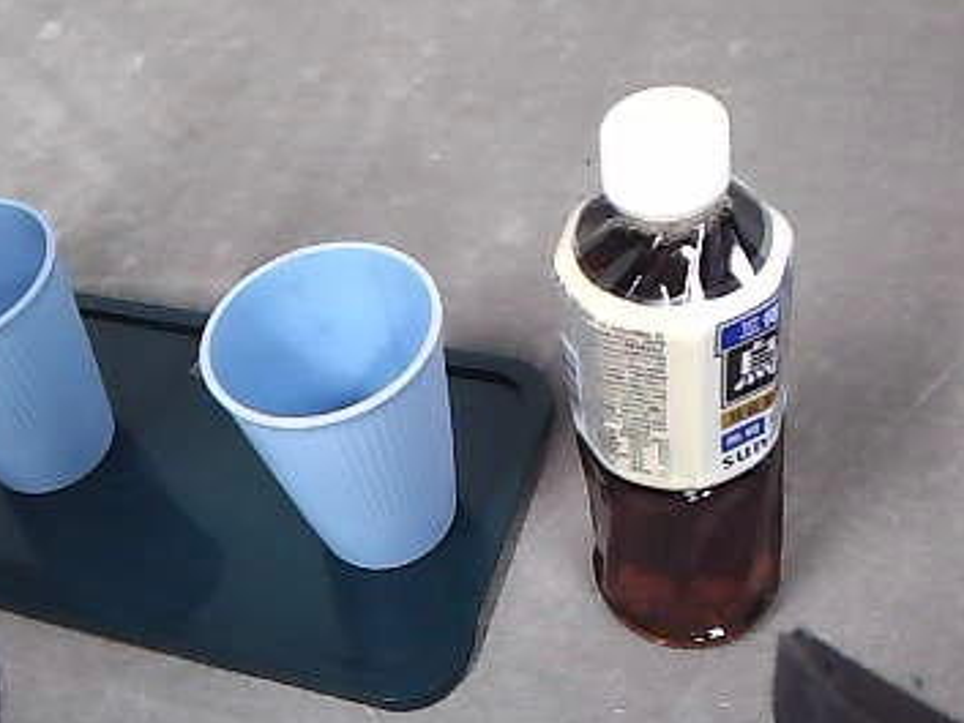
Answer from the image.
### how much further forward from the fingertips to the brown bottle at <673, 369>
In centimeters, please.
19.3 cm

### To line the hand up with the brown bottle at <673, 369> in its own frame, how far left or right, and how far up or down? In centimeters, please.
7.4 cm to the right, 4.0 cm down

